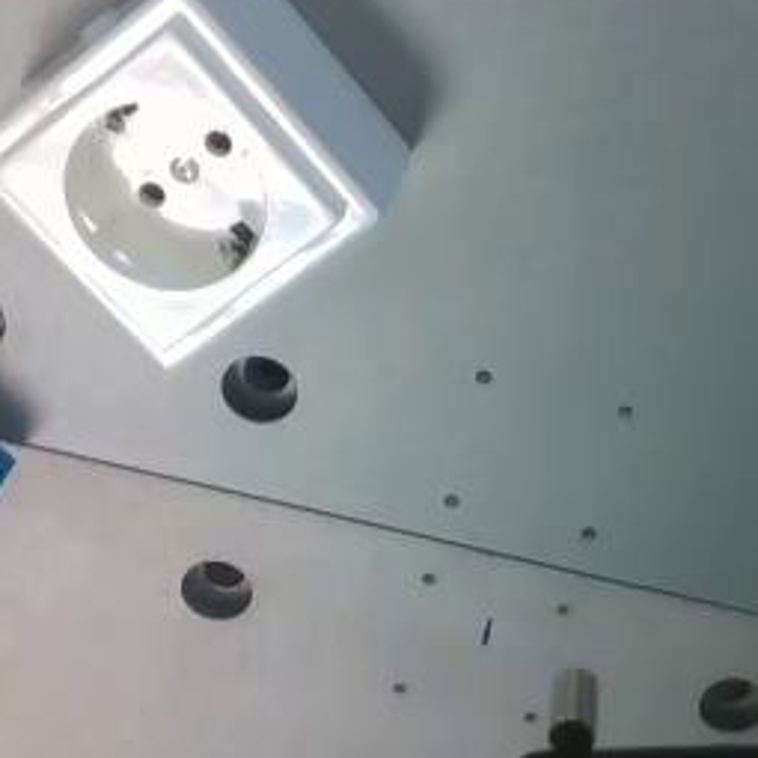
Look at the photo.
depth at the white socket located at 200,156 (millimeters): 382
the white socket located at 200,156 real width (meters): 0.073
